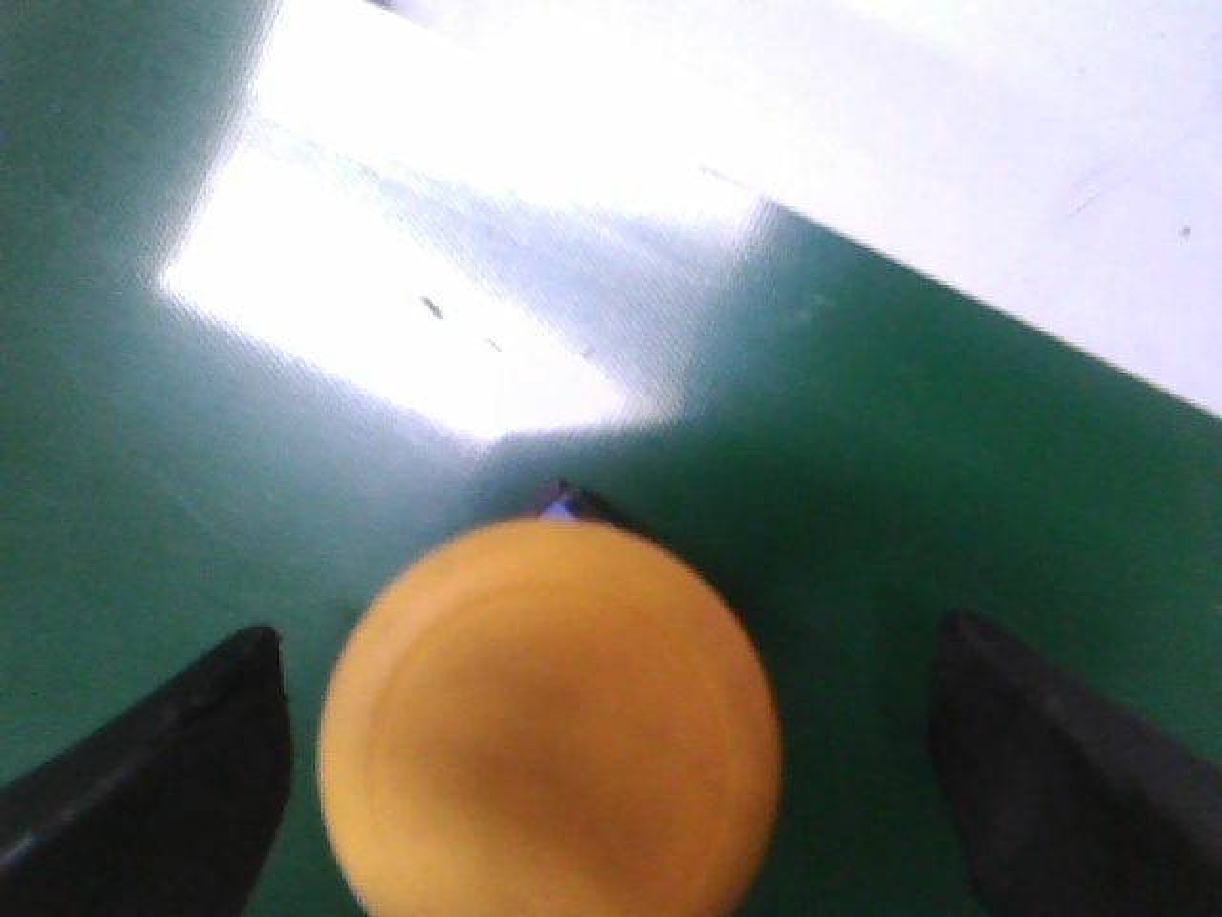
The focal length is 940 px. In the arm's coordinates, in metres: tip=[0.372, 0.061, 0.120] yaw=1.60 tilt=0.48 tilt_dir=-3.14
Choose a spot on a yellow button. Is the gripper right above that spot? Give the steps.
Yellow button: at (548, 719)
Going straight down, the gripper lands at: (629, 694)
Error right in the image: about -0.008 m
Error up in the image: about 0.001 m
Image right, in the arm's axes = (cos(yaw), sin(yaw)) = (cos(1.60), sin(1.60)) = (-0.029, 1.000)
Image up, in the arm's axes = (-sin(yaw), cos(yaw)) = (-1.000, -0.029)
Move = error right * image right + error up * image up = -0.008 * (-0.029, 1.000) + 0.001 * (-1.000, -0.029) = (-0.001, -0.008) m
Target = tip + move = (0.372, 0.061) + (-0.001, -0.008) = (0.371, 0.053) m
Length of the move = sqrt((-0.001)^2 + (-0.008)^2) = 0.008 m
Lined up (within 0.02 m)? 0.008 < 0.02, so yes
